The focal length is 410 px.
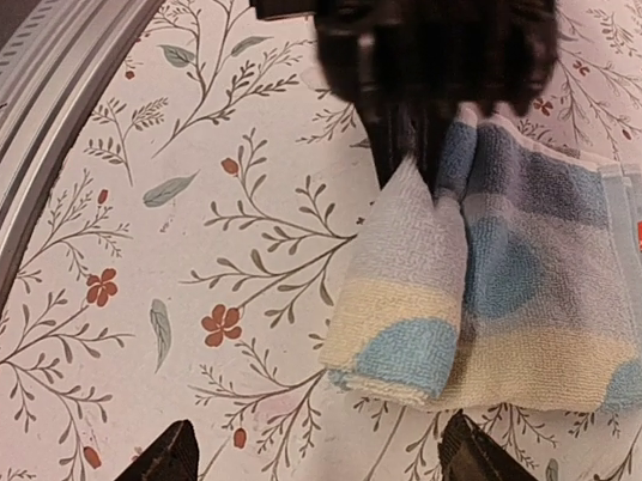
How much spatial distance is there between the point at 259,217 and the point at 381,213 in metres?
0.067

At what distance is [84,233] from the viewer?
7.19 inches

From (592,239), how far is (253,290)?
162mm

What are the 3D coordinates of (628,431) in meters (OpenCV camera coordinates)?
(0.148, 0.092, 0.143)

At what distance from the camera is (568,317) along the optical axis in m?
0.144

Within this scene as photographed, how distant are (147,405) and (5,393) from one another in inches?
3.29

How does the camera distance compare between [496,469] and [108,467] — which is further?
[108,467]

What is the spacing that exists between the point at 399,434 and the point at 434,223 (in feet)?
0.280

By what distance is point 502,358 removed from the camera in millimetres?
140

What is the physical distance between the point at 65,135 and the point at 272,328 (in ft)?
0.558

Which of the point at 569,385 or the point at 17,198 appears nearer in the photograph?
the point at 569,385

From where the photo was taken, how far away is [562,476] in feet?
0.454

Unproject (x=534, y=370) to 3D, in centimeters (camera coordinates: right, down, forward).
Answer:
(8.1, 4.9, 13.5)

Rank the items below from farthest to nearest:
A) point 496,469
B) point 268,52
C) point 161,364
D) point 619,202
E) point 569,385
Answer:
point 268,52 → point 619,202 → point 161,364 → point 569,385 → point 496,469

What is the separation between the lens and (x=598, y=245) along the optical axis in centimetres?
16.7

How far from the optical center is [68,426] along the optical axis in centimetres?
14.8

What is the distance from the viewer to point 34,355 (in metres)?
0.159

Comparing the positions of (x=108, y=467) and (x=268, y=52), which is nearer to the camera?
(x=108, y=467)

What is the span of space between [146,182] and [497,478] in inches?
7.59

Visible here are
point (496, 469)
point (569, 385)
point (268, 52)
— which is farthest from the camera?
point (268, 52)

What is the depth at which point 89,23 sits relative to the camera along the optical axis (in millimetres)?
246

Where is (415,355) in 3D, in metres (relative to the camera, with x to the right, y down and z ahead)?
(0.028, 0.034, 0.116)

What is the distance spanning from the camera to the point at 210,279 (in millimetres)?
175
